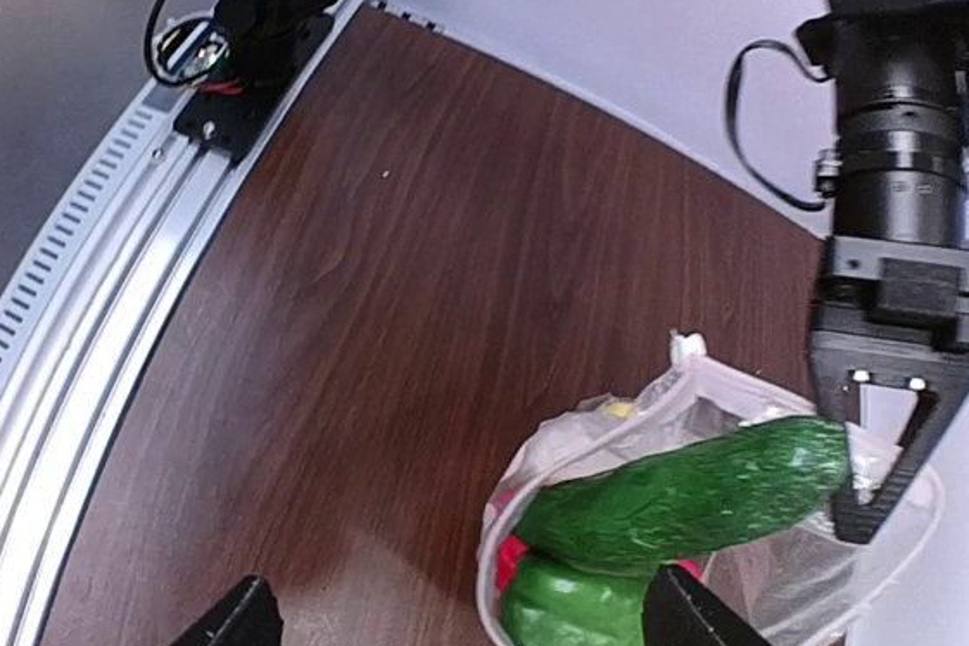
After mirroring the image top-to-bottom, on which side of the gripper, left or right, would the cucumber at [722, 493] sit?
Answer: right
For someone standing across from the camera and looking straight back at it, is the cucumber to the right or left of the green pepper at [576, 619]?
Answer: left
